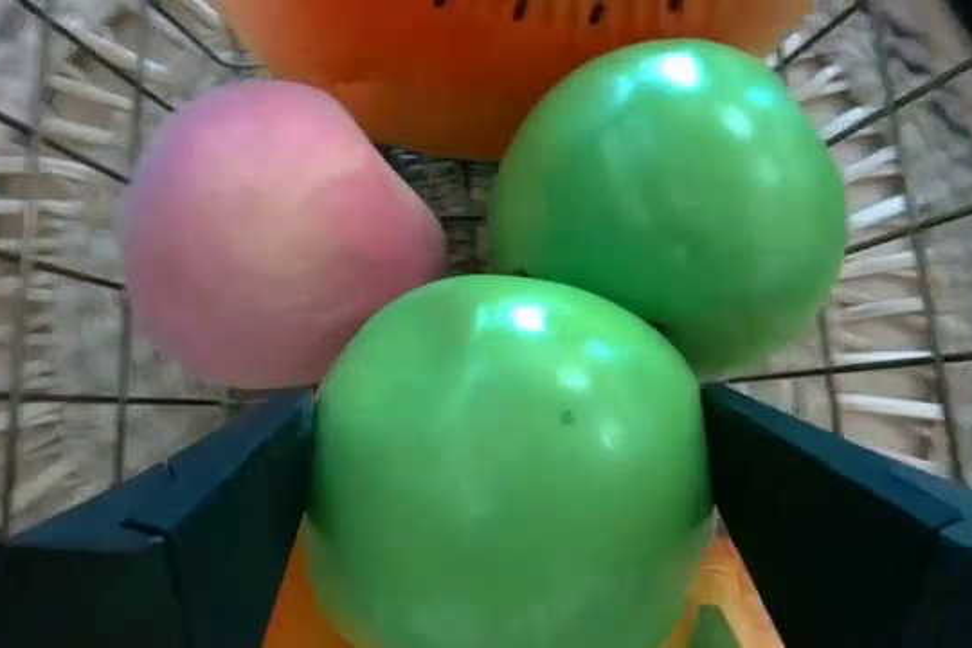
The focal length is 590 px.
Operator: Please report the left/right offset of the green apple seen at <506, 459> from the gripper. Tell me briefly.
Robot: Around 0.5 cm left.
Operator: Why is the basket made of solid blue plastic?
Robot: It isn't; it's made of thin dark wire.
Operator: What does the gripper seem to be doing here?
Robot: It seems to be picking up or putting down a shiny green fruit-like object in a wire basket.
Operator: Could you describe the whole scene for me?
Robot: Two dark gripper jaws are on either side of a glossy green, apple-like object in a wire basket. Another green one, a pink rounded fruit and an orange-red item with dark marks are nearby, with more orange showing at the bottom. Through the wires there is a mottled greyish surface with pale fringe-like strands.
